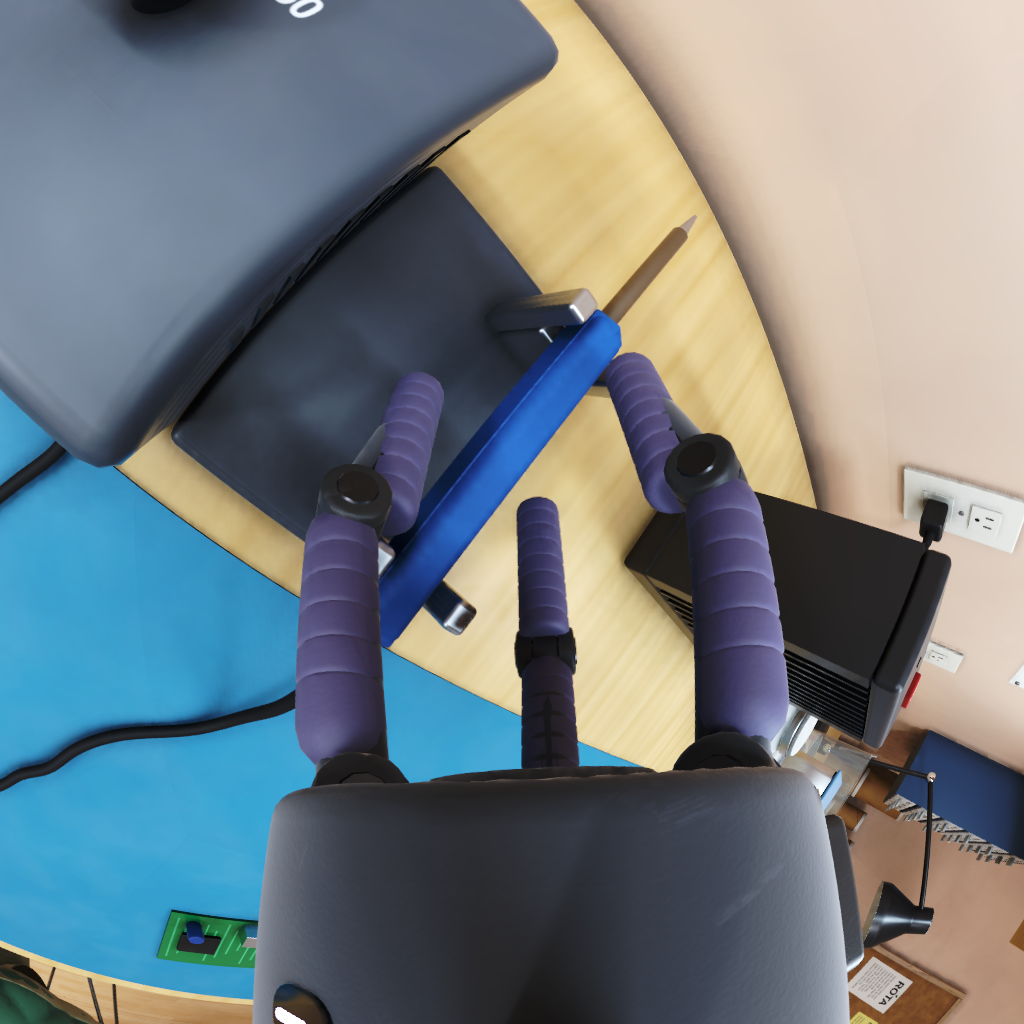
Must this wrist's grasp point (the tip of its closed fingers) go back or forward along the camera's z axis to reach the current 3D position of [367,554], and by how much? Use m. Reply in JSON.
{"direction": "back", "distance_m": 0.049}

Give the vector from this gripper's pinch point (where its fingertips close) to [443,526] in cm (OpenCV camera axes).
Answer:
(-2.3, 2.0, -0.3)

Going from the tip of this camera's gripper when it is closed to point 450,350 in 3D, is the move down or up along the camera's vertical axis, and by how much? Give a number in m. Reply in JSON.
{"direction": "up", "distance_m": 0.041}

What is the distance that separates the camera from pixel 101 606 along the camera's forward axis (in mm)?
121

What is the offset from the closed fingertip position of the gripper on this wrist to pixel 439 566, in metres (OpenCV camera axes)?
(-0.024, 0.030, -0.001)

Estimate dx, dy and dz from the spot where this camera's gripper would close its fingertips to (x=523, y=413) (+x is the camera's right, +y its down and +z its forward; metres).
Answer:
(-0.002, -0.012, 0.003)

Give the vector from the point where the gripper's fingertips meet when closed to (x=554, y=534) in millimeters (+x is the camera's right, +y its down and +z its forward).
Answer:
(8, 23, 17)

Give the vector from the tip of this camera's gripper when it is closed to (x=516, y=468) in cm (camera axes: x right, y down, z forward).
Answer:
(-0.4, 0.4, 0.4)

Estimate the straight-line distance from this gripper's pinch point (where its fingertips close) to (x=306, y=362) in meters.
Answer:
0.076

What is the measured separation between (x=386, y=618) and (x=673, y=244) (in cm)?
16.0

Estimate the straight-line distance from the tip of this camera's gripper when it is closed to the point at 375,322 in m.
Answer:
0.069

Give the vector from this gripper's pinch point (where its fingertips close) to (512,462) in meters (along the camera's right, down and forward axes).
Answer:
(-0.005, 0.002, 0.003)

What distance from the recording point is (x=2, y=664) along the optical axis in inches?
3.84

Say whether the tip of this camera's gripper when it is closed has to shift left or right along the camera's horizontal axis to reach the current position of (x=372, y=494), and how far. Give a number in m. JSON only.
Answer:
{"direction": "left", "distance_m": 0.030}

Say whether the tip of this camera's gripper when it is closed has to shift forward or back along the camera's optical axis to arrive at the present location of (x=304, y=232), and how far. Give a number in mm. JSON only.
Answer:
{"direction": "back", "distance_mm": 66}

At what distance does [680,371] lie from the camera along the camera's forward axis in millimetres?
247

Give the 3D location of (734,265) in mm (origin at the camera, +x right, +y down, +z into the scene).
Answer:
(141, -156, 254)

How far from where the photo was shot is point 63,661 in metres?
0.114

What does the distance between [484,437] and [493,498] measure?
18 mm

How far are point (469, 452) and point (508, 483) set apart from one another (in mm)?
14
